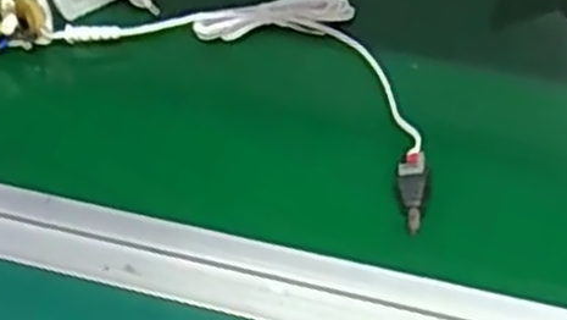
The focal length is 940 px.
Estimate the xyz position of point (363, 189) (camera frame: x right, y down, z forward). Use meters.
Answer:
(0.049, 0.018, 0.575)

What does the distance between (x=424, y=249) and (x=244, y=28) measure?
260 millimetres

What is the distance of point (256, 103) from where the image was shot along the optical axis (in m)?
0.566

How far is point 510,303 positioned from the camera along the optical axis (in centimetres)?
42.2

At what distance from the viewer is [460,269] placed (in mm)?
725

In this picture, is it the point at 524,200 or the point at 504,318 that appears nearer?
the point at 504,318

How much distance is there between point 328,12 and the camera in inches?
21.50

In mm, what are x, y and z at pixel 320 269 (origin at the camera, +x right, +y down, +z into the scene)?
(17, 51, 443)

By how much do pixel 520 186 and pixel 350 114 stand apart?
21.2cm

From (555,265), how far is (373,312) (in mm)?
348

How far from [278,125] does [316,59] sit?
0.048m

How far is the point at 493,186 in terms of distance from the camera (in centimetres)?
70.9

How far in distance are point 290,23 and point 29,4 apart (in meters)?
0.151

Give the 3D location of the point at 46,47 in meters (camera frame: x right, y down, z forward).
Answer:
(-0.141, -0.068, 0.567)

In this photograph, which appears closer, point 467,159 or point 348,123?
point 348,123

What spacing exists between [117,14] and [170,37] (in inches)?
2.05

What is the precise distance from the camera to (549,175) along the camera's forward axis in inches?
27.81

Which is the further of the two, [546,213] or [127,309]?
[546,213]

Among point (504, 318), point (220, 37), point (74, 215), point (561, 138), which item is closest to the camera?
point (504, 318)

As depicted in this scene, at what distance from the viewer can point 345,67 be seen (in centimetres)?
55.1

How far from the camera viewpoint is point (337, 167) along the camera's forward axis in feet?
1.882

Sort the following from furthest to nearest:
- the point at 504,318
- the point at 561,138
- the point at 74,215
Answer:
the point at 561,138 > the point at 74,215 > the point at 504,318

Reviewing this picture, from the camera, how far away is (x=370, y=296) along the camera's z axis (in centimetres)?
43.1
